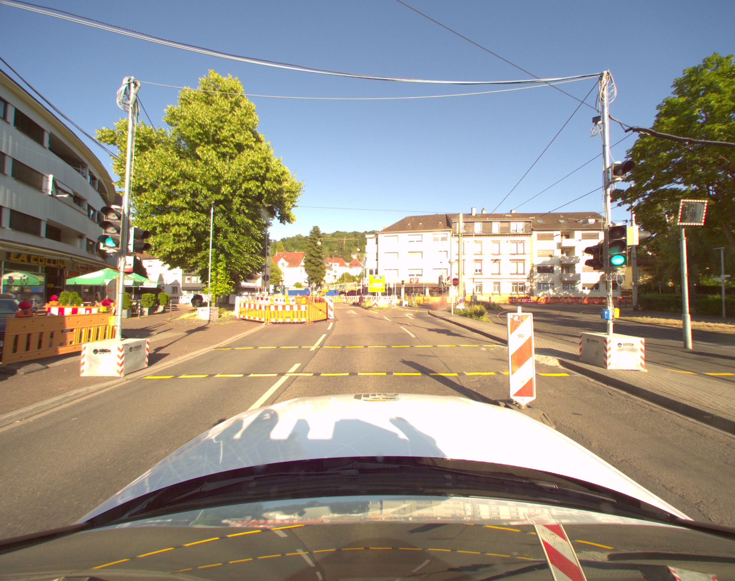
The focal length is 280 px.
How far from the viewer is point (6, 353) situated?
544cm

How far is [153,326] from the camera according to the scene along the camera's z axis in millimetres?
12478

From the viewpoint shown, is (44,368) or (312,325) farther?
(312,325)

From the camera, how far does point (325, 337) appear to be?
958 centimetres

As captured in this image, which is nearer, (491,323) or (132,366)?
(132,366)

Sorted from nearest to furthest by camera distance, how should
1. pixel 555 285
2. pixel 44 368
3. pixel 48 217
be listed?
pixel 44 368 → pixel 48 217 → pixel 555 285

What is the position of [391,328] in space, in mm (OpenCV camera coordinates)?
(835, 1704, 12158)

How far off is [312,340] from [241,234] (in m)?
11.1

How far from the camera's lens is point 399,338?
930 cm

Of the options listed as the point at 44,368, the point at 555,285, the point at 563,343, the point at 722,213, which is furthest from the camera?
the point at 555,285

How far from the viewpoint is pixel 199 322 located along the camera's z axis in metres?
13.4

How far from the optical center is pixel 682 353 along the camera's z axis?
7530 millimetres

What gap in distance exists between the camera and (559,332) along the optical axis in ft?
38.3

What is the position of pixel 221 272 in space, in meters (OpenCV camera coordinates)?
(-8.83, -0.93, 16.00)

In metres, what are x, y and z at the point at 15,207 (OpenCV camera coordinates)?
(-18.66, -4.18, 14.36)

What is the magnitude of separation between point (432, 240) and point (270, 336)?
41109 mm

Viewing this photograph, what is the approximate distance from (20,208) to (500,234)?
167ft

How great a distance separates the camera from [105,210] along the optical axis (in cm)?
541

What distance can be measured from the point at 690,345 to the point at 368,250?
4391cm

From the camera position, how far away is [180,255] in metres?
14.1

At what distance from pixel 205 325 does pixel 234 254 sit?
15.5 ft

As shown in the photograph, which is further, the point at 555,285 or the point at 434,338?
the point at 555,285

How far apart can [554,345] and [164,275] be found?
75.9 meters
